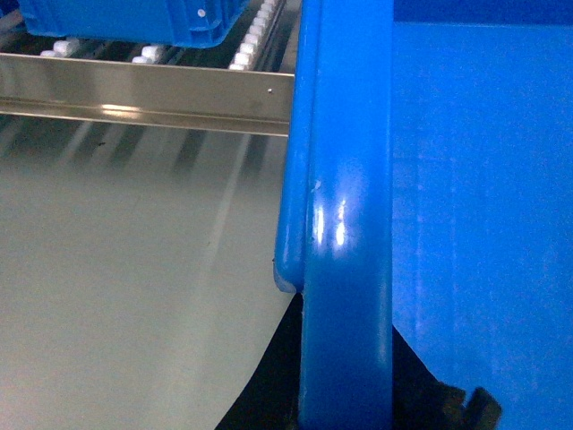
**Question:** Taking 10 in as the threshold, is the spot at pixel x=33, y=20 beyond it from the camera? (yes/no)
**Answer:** yes

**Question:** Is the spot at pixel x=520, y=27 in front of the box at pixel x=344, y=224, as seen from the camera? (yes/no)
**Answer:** no

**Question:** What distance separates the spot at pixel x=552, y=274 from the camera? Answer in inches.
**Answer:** ~8.4 in

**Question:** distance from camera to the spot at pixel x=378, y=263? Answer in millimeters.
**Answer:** ~65 mm

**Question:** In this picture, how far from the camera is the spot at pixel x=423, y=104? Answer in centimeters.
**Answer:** ~24.7 cm

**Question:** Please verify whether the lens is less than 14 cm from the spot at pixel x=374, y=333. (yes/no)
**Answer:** yes

